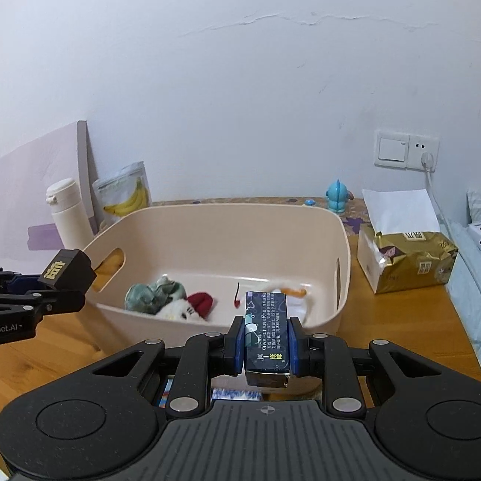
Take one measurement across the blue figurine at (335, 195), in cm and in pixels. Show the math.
Real size ≈ 5.1 cm
Opposite edges: (326, 190), (346, 202)
Size in pixels = sqrt((346 - 326)^2 + (202 - 190)^2) = 23 px
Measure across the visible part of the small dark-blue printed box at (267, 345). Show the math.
Real size ≈ 4.6 cm
Opposite edges: (267, 387), (268, 292)
Size in pixels = sqrt((268 - 267)^2 + (387 - 292)^2) = 95 px
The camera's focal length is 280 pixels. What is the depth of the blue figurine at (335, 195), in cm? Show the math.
Depth = focal length * real size / size in pixels = 280 * 5.1 / 23 = 62.1 cm
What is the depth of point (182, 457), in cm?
4.0
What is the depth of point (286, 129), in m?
0.60
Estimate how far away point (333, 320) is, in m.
0.18
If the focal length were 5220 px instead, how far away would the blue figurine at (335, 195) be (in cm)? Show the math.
Depth = focal length * real size / size in pixels = 5220 * 5.1 / 23 = 1157.5 cm
